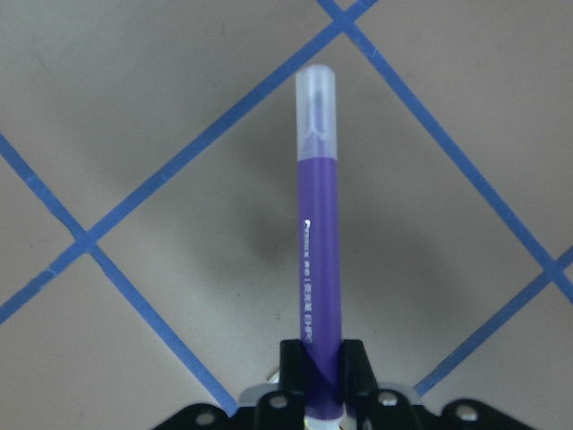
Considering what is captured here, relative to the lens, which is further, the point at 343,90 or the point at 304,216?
the point at 343,90

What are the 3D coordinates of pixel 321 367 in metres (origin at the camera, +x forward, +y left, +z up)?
(0.134, -0.011, -0.049)

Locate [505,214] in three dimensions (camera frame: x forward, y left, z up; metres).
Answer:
(0.302, -0.158, 0.002)

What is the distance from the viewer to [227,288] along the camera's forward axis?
0.295 meters

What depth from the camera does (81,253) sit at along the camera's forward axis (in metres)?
0.292

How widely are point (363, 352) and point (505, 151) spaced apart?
0.230 metres

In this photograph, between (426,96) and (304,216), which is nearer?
(304,216)

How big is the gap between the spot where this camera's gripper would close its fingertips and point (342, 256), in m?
0.143

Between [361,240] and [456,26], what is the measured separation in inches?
6.72

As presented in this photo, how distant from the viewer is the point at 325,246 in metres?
0.150

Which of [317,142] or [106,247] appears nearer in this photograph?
[317,142]

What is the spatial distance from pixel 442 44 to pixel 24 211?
0.321 m

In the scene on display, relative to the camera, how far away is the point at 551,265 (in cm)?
30.3

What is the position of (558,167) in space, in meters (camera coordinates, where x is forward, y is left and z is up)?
(0.304, -0.198, 0.036)

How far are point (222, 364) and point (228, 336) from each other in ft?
0.066

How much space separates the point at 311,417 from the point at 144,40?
279mm

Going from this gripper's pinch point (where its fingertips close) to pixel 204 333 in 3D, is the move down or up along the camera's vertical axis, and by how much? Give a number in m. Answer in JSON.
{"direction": "down", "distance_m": 0.026}

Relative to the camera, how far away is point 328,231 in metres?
0.151

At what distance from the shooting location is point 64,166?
0.292 metres

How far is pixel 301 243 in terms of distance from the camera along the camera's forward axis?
15.7cm

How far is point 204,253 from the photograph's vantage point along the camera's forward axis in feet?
0.967

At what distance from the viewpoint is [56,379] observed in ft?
0.955

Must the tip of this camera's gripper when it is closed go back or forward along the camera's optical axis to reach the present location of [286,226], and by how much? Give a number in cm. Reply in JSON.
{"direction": "forward", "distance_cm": 13.7}

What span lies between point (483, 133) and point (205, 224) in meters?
0.211

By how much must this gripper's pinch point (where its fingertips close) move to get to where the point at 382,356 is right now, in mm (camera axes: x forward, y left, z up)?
(139, -55, -44)
